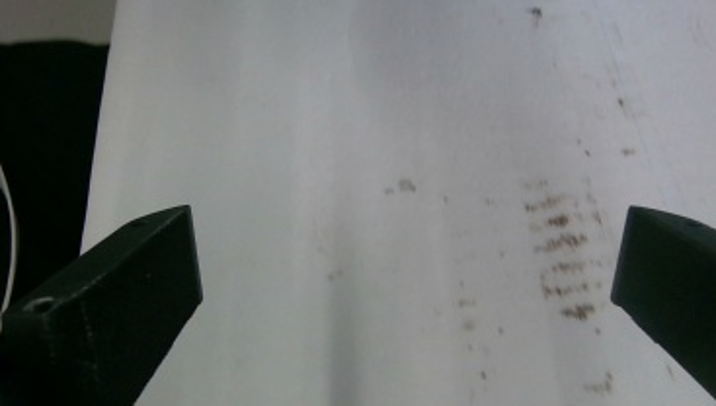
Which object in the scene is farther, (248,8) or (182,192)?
(248,8)

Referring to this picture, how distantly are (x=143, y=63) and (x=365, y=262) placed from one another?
0.171 m

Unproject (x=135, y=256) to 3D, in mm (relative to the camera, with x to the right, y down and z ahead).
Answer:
(-37, 9, 72)

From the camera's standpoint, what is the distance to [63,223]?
0.282m

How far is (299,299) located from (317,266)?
1.8 centimetres

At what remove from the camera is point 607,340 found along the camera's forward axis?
0.198 metres

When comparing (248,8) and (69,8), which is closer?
(248,8)

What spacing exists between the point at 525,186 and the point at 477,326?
7.8 cm

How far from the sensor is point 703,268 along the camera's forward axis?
0.236 feet

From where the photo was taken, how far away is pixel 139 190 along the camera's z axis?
0.218 meters

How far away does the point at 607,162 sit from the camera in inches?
8.97

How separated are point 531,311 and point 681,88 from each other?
16.7cm

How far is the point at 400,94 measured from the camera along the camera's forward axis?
23.9 cm

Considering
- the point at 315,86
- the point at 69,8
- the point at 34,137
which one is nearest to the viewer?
the point at 315,86

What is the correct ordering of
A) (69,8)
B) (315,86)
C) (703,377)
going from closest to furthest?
(703,377), (315,86), (69,8)

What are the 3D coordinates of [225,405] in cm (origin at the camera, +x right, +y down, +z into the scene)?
(-5.8, 8.9, 18.8)

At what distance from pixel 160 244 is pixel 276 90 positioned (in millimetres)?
174

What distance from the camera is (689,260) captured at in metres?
0.075

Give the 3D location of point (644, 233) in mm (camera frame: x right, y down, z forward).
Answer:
(59, 6, 85)

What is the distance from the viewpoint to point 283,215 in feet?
0.707

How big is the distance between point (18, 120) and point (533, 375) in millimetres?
384

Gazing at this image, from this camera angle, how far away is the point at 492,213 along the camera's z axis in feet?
0.714

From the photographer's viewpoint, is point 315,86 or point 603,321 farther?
point 315,86
